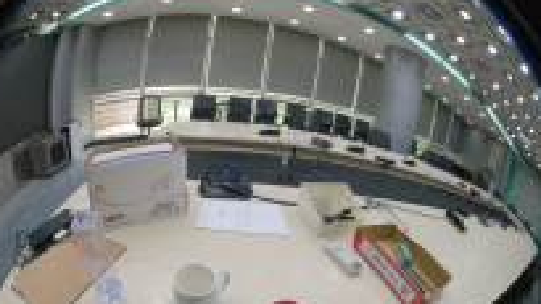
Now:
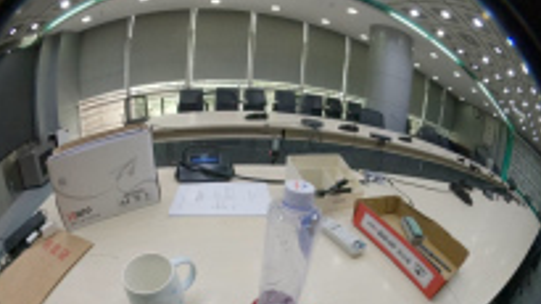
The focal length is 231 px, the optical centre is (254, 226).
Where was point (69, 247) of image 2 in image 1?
[103, 248]
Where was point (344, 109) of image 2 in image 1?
[352, 126]
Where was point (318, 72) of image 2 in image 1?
[329, 88]
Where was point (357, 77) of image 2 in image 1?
[368, 96]
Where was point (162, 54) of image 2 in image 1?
[179, 57]
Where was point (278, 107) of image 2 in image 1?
[288, 120]
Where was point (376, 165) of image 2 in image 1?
[378, 187]
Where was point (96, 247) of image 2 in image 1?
[129, 250]
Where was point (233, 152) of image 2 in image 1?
[244, 163]
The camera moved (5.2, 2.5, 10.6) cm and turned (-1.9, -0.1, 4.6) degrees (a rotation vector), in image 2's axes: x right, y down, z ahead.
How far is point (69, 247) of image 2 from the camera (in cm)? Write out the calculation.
Match in image 1: (103, 248)
Lens distortion: too large to triangulate
Depth by eye ~ 44.9 cm
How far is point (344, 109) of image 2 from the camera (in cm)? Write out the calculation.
Match in image 1: (352, 126)
Lens distortion: too large to triangulate
Depth by eye ~ 536.2 cm
